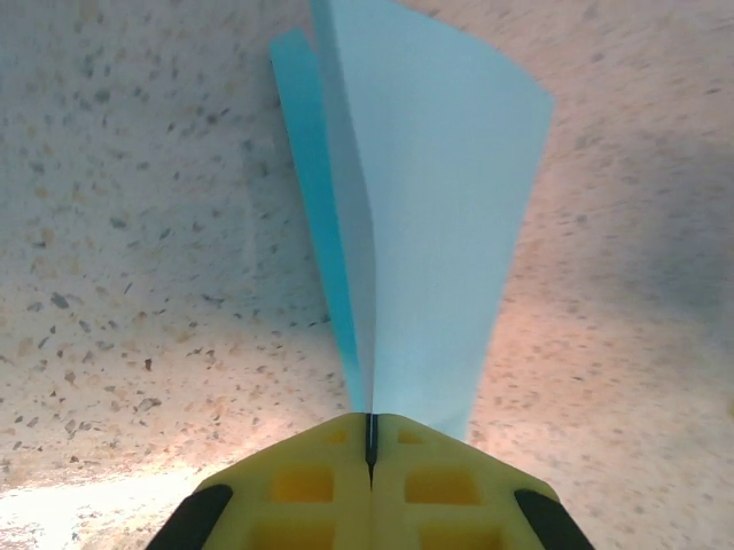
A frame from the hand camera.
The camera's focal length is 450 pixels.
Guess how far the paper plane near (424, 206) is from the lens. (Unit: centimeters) 16.4 centimeters
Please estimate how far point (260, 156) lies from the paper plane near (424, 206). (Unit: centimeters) 6.1 centimeters
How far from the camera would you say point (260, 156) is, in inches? 5.5 inches
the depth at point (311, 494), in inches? 2.8 inches
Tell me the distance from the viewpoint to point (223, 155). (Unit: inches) 5.3 inches
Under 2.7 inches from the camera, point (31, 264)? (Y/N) N
